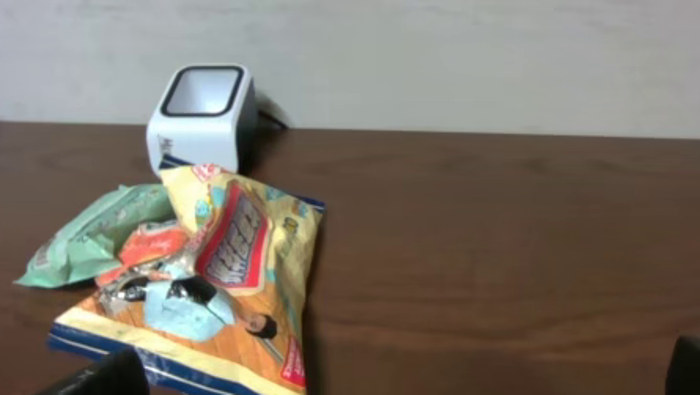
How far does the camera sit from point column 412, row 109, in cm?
59.1 cm.
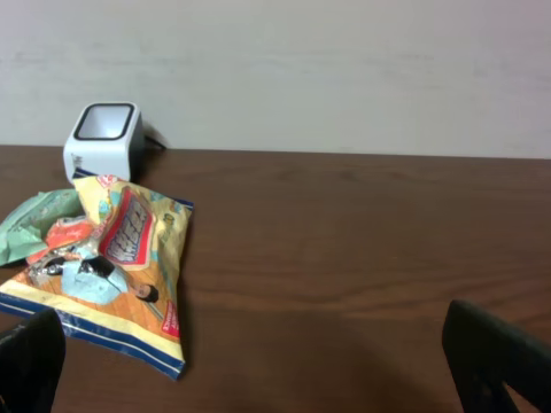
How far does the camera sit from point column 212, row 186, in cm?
50.0 cm.
